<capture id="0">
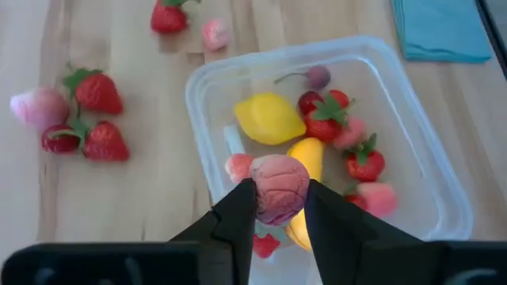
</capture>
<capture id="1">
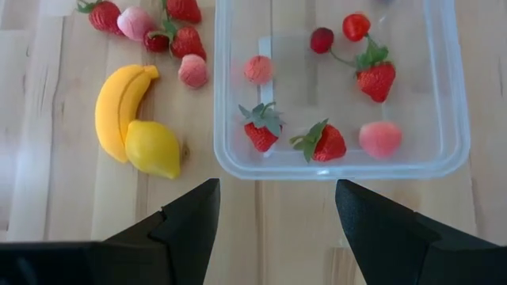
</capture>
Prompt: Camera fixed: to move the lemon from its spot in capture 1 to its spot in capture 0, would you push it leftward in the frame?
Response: no

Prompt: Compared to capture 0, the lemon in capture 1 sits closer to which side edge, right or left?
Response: left

